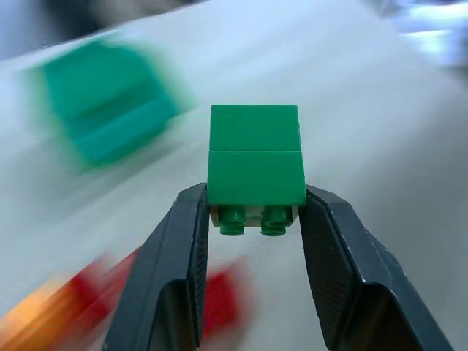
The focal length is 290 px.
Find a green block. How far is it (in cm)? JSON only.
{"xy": [255, 167], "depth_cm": 9.1}
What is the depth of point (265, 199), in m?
0.087
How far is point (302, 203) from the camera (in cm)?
8.6
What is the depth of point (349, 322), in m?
0.061
